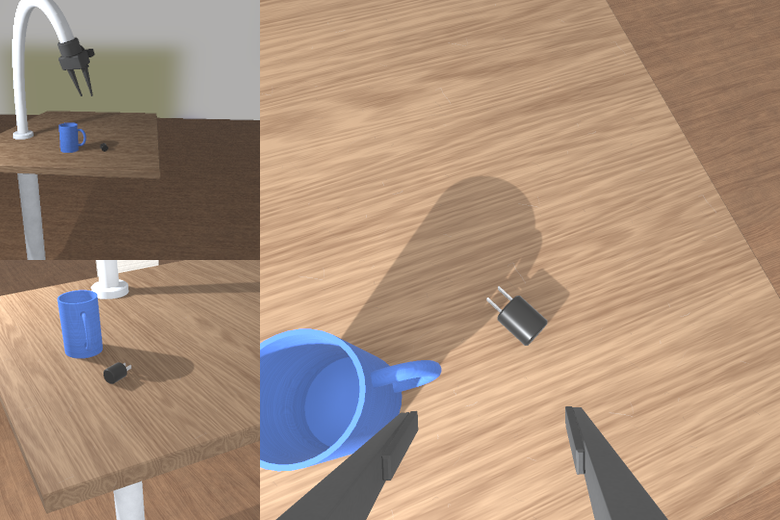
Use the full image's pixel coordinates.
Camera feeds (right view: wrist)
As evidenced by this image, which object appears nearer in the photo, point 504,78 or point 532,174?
point 532,174

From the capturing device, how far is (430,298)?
1.199 feet

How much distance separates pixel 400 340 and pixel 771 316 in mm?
313

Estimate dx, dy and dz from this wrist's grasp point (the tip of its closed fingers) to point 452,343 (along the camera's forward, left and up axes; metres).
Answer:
(0.229, 0.045, -0.022)

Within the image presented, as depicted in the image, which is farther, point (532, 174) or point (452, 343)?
point (532, 174)

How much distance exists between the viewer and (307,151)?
402 mm

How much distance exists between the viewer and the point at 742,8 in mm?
1665

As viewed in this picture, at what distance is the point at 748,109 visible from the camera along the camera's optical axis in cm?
151.2

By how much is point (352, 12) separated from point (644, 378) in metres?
0.451

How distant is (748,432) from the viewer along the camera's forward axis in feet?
1.137

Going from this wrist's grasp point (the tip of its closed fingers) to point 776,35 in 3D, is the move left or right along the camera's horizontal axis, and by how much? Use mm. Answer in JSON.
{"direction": "right", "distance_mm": 959}

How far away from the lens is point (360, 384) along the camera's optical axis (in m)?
0.241

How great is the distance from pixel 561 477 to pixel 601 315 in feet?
0.416

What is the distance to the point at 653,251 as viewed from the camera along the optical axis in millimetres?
391

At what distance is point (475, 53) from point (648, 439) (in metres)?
0.390

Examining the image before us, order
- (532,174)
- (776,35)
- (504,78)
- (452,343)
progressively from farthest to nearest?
(776,35), (504,78), (532,174), (452,343)

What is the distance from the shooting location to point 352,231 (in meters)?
0.380

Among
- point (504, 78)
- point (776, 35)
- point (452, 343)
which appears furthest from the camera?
point (776, 35)

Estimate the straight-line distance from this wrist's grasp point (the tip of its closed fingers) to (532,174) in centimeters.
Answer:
30.9

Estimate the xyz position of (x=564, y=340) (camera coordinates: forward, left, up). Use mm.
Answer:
(361, -36, -65)

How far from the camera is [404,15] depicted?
460 mm

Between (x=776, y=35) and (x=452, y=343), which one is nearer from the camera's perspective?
(x=452, y=343)

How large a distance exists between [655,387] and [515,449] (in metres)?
0.120

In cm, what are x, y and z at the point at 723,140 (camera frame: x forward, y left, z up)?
(146.4, -67.6, 39.7)

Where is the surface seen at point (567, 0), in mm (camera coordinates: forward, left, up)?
(481, -51, 281)

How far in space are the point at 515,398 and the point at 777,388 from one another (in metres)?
0.214
